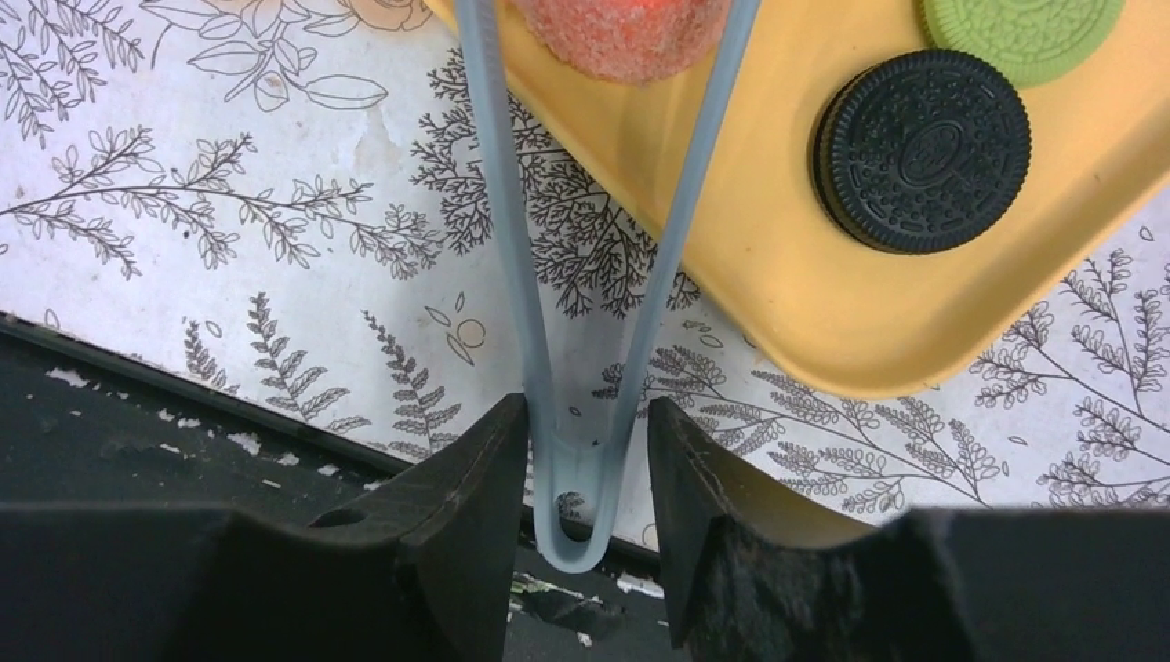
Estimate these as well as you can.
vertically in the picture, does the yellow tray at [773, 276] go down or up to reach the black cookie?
Up.
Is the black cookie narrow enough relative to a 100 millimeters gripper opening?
Yep.
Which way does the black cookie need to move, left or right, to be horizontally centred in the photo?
Left.
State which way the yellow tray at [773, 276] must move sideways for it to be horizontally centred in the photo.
Left.
